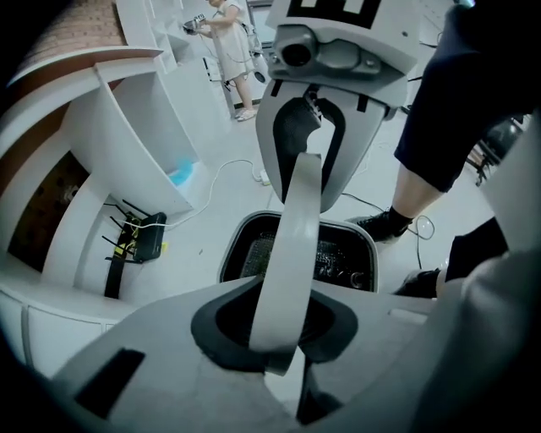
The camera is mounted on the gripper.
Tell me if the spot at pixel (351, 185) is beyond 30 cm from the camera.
Yes

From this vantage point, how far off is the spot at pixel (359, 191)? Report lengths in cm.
Roughly 54.5 cm

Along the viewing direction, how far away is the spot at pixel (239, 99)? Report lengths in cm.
Roughly 169.4 cm

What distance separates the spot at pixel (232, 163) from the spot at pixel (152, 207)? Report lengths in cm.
Roughly 54.5 cm

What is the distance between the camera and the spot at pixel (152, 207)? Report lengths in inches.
Roughly 21.7 in

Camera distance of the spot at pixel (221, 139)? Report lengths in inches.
Roughly 41.8 in

